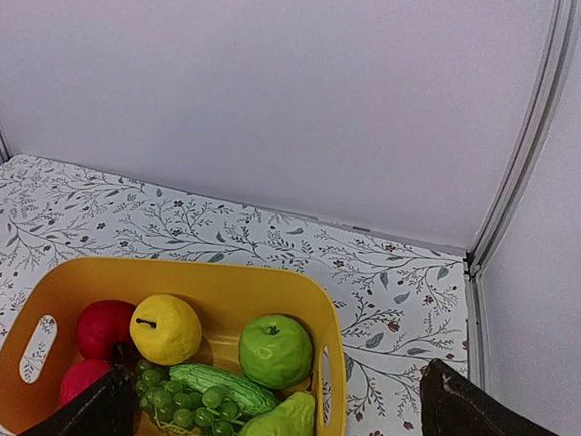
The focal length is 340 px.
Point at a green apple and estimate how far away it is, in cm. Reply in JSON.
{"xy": [274, 349], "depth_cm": 30.3}
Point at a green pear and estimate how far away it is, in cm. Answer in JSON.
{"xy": [280, 428], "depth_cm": 24.3}
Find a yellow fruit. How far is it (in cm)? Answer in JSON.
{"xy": [164, 327], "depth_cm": 31.0}
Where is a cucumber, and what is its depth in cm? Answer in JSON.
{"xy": [225, 385], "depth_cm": 30.0}
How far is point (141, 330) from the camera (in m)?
0.310
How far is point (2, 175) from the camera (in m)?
0.693
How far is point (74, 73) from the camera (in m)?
0.567
